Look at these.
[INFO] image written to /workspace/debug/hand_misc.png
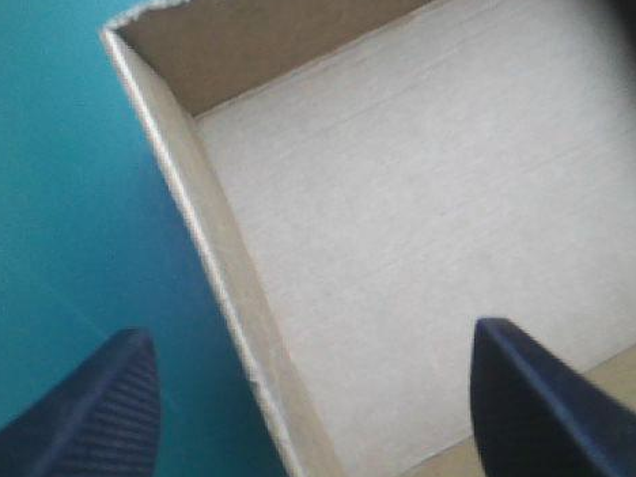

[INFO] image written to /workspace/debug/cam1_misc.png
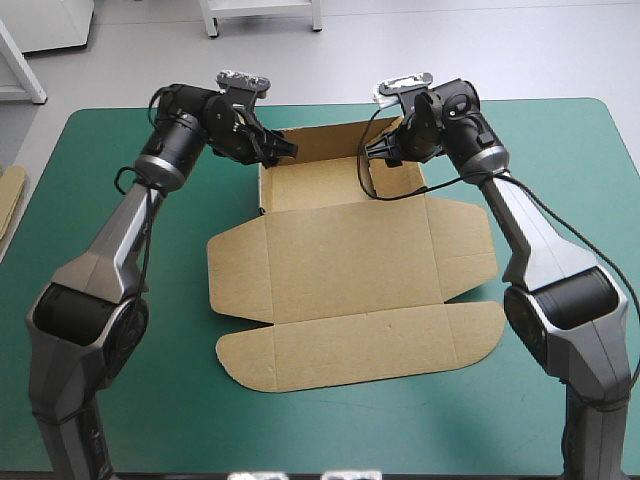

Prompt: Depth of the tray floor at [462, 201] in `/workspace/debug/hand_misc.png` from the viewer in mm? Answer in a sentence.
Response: I'd estimate 304 millimeters.

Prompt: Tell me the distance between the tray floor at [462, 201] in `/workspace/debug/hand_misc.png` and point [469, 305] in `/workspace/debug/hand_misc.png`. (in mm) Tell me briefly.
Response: Approximately 46 millimeters.

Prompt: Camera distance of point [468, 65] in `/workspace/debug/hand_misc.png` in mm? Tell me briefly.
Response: About 313 millimeters from the camera.

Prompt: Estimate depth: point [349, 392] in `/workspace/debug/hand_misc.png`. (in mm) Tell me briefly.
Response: Roughly 292 millimeters from the viewpoint.

